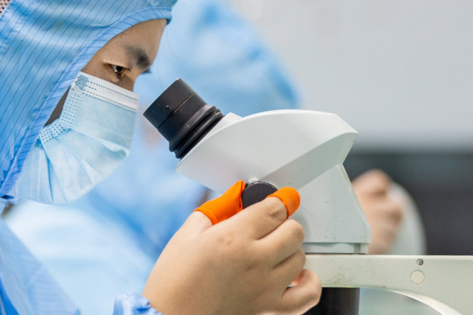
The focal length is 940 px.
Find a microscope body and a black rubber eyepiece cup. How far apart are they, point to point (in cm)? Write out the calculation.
Microscope body: at (289, 165), depth ~ 68.9 cm
Black rubber eyepiece cup: at (182, 117), depth ~ 71.2 cm
Offset across the image ~ 8.7 cm
Depth offset = 71.2 - 68.9 = 2.3 cm
Total distance = sqrt(offset across the image**2 + depth offset**2) = sqrt(8.7**2 + 2.3**2) = 9.0 cm
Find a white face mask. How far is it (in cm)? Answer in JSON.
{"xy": [80, 143], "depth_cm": 79.8}
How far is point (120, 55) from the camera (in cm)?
76.3
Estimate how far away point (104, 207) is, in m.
1.321
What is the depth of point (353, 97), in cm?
156.9
